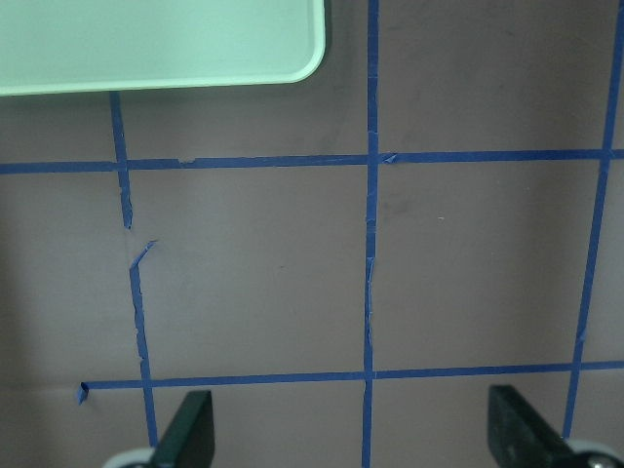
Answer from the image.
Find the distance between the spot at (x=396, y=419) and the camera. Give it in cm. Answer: 51.8 centimetres
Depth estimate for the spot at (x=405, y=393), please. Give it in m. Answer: 0.510 metres
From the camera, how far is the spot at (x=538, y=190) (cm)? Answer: 45.8 centimetres
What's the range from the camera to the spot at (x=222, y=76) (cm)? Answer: 41.5 centimetres
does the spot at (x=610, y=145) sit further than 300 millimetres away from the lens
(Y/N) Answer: Y
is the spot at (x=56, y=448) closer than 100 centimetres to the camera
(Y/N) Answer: Y
